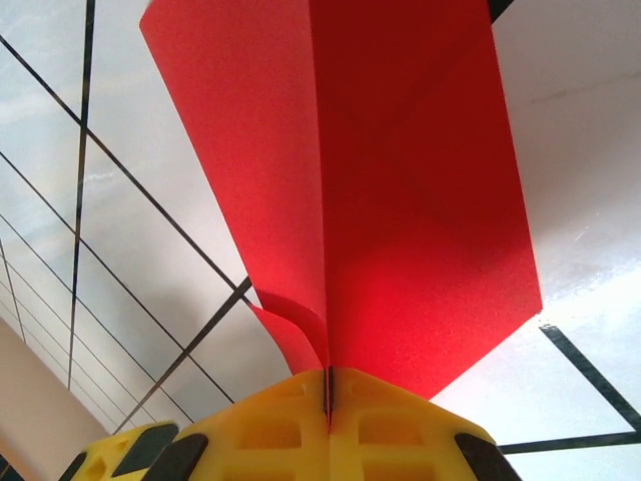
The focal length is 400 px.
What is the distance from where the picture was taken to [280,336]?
0.553 ft

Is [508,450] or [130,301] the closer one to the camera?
[508,450]

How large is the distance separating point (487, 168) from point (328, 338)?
3.26 inches

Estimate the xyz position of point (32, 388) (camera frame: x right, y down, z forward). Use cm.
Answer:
(-46.3, 23.1, 63.0)

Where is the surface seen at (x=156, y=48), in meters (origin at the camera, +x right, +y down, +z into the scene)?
(-0.051, -0.061, 0.121)

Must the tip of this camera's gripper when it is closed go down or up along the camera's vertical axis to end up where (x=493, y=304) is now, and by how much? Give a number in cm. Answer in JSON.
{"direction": "up", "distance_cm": 1.9}

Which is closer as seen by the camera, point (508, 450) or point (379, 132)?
point (379, 132)

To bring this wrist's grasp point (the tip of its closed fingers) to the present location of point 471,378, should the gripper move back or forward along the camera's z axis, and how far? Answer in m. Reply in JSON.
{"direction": "forward", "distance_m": 0.028}

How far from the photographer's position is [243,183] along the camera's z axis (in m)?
0.13

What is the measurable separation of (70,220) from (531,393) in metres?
0.26

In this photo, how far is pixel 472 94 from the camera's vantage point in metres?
0.08

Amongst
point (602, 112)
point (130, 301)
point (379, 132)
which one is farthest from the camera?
point (130, 301)

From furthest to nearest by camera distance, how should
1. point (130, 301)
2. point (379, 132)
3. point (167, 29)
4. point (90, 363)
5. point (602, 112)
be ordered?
point (90, 363) → point (130, 301) → point (167, 29) → point (379, 132) → point (602, 112)

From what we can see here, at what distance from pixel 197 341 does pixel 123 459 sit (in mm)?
76

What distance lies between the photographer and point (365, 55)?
8.5cm

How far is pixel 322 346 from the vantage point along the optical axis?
0.494 ft

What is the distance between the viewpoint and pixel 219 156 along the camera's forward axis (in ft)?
0.43

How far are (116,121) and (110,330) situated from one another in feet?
0.70

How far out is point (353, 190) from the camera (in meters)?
0.10

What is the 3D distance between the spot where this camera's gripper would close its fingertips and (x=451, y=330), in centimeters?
4.2

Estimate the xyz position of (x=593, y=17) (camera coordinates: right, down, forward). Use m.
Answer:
(0.045, -0.037, 0.064)

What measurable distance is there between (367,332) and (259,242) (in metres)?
0.05

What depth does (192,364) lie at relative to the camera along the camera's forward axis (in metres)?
0.25

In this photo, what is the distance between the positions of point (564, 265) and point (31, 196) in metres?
0.30

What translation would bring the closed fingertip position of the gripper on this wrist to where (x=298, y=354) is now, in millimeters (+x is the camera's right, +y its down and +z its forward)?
(-11, 12, 74)

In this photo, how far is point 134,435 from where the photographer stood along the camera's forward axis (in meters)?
0.16

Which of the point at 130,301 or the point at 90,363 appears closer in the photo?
the point at 130,301
